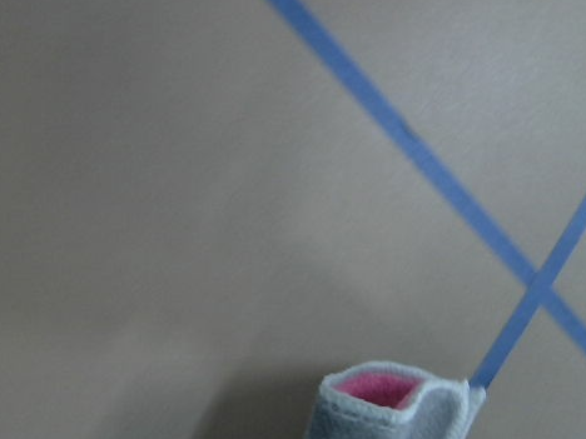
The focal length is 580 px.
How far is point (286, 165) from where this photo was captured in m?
0.218

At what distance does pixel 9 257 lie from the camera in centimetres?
18.2

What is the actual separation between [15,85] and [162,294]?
0.082m

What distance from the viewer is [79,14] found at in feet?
0.625

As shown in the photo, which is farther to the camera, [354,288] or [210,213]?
[354,288]

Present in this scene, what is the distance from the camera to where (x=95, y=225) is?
19.2 cm

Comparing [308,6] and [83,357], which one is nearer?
[83,357]

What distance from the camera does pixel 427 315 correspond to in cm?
24.1

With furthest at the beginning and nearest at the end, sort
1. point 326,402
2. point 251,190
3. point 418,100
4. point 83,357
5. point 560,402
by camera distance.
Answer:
point 560,402, point 418,100, point 251,190, point 83,357, point 326,402

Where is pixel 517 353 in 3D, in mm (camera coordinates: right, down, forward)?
(100, 60, 259)

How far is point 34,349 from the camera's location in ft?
0.607

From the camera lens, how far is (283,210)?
0.217m

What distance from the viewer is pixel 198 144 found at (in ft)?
0.673

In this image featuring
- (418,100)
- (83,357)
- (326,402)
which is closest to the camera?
(326,402)

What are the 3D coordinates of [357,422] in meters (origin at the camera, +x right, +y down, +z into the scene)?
(0.018, 0.057, 0.164)

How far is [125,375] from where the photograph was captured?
0.641 ft

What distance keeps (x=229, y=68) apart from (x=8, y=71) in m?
0.072

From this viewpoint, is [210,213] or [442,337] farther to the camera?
[442,337]

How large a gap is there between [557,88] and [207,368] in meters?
0.200

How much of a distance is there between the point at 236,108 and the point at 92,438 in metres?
0.123

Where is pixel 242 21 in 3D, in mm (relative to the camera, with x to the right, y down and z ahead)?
(-18, -72, 211)

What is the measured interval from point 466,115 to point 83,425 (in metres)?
0.191

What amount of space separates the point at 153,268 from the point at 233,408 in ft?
0.193
